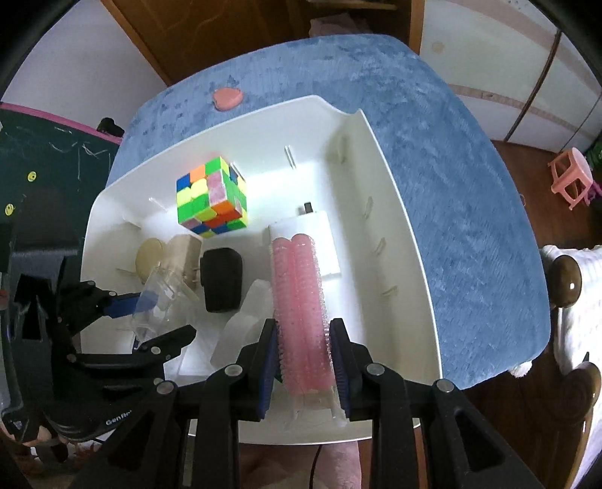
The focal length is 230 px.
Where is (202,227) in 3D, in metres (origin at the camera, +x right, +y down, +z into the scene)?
(-0.099, -0.038, 0.208)

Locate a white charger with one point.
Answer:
[320,241]

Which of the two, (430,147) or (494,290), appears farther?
(430,147)

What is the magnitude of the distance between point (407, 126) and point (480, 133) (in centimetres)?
11.3

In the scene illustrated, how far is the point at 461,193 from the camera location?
198 millimetres

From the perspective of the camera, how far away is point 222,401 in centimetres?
6.1

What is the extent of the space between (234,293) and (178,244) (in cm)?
8.5

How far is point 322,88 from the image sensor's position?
10.49 inches

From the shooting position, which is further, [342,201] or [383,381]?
[342,201]

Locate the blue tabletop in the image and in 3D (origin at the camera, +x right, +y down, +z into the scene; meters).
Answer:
(452,169), at (0.165, -0.108, 0.206)

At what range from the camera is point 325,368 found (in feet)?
0.35

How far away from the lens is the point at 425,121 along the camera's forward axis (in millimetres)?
225

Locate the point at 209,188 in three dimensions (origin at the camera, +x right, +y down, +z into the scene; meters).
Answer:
(-0.085, -0.069, 0.186)

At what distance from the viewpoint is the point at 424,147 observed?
0.22 m

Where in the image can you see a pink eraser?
[227, 98]

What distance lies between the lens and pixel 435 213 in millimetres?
200

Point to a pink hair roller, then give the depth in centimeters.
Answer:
(299, 293), 12.0 centimeters

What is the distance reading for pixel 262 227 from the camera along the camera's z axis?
227 millimetres

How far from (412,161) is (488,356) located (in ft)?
0.72

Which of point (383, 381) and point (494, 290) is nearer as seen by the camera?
point (383, 381)

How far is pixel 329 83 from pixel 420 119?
0.14 m
